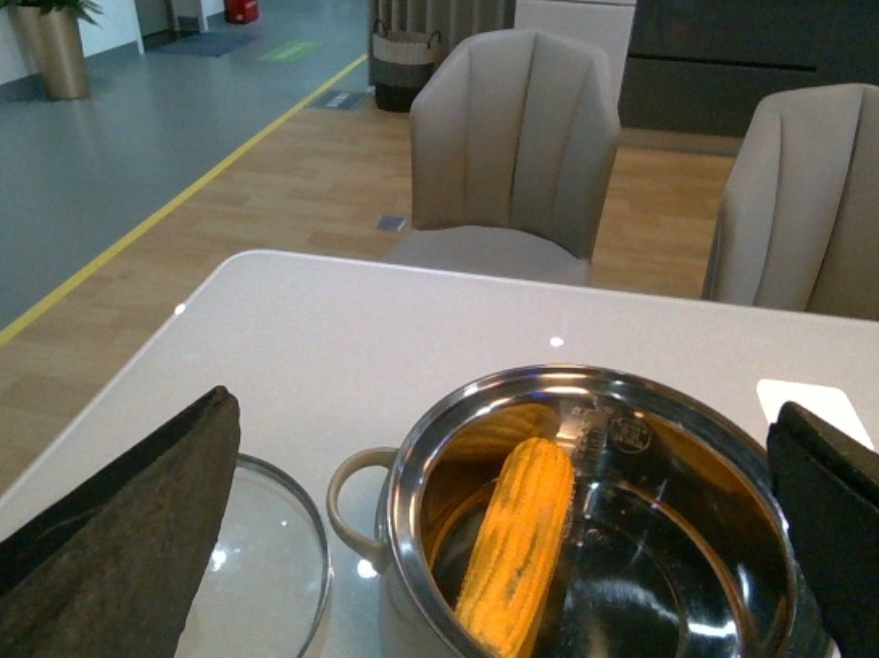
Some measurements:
To grab the pot at (678, 565), do I steer left or right?
Answer:
right
What move in the plane normal to the approach direction makes the tool tip face the corn at (516, 545) head-on in inches? No need to be exact. Leave out the unit. Positive means right and up.
Answer:
+1, -10
Would moving the gripper 10 inches in its pointing direction leave it still before the pot at (678, 565)? Reply YES or NO.
Answer:
NO.
